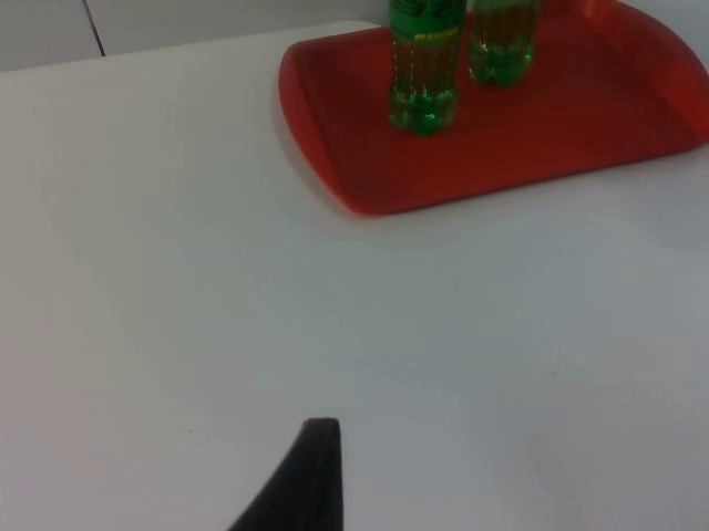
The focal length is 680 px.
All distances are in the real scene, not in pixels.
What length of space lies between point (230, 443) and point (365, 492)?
0.296ft

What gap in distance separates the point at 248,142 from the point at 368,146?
0.361 feet

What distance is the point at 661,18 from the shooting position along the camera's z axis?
29.35 inches

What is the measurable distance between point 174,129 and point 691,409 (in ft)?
1.589

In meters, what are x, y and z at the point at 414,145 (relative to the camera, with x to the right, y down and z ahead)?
(0.050, -0.118, 0.607)

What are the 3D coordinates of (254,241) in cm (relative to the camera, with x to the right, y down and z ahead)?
(-8.3, -2.9, 54.0)

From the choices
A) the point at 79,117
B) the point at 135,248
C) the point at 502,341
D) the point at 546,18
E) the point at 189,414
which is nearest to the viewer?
the point at 189,414

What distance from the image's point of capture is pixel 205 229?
0.550m

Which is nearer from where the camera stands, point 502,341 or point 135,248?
point 502,341

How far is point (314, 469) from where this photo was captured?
9.5 cm

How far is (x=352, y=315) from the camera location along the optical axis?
491 millimetres

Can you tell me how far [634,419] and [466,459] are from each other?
11.2 centimetres

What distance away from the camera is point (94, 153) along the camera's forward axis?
2.011 ft

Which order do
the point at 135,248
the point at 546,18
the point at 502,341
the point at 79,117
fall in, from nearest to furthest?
the point at 502,341 < the point at 135,248 < the point at 79,117 < the point at 546,18

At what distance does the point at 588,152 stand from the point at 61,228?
0.448 metres

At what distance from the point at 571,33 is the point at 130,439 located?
1.937 feet

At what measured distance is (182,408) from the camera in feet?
1.459

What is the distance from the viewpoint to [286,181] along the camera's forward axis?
58.5 centimetres

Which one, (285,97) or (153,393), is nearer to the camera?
(153,393)

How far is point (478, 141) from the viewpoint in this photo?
0.609m

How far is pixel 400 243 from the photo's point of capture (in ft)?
1.759

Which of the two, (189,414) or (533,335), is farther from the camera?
(533,335)

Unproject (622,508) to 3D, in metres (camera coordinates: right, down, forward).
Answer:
(0.153, 0.134, 0.399)
